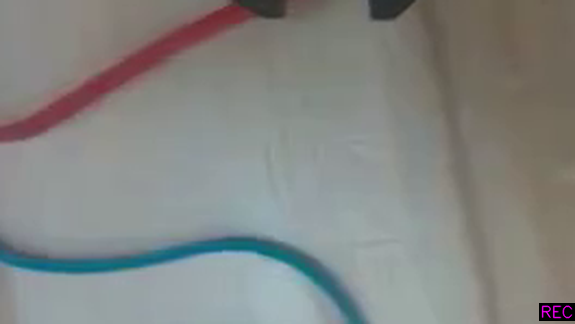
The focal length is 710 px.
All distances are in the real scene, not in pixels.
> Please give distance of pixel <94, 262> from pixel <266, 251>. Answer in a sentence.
The estimated distance from pixel <266, 251> to pixel <94, 262> is 0.029 meters.
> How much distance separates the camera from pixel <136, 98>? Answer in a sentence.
The picture puts pixel <136, 98> at a depth of 0.123 meters.
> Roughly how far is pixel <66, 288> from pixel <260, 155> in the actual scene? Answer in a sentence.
Pixel <260, 155> lies at a distance from pixel <66, 288> of about 0.040 meters.
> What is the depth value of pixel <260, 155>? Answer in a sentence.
The distance between the lens and pixel <260, 155> is 0.119 meters.
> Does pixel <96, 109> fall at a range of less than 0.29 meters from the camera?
yes
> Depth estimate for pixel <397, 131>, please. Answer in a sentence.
The distance between the lens and pixel <397, 131> is 0.114 meters.
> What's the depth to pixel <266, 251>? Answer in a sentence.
The distance between the lens and pixel <266, 251> is 0.118 meters.
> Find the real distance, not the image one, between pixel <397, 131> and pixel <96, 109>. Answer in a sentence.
The vector from pixel <397, 131> to pixel <96, 109> has a length of 0.051 meters.
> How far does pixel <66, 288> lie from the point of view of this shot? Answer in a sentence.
From where the picture was taken, pixel <66, 288> is about 0.126 meters away.
